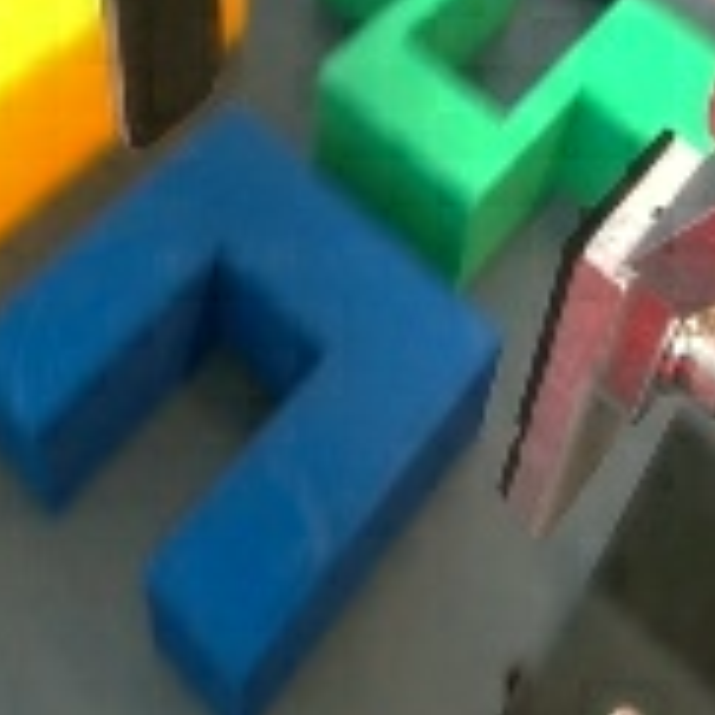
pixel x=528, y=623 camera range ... 9.5 inches
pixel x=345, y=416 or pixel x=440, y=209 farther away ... pixel x=440, y=209
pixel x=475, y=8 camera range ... 13.2 inches
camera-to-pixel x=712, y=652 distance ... 9.0 inches
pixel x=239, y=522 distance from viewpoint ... 8.3 inches
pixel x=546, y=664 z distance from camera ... 8.7 inches
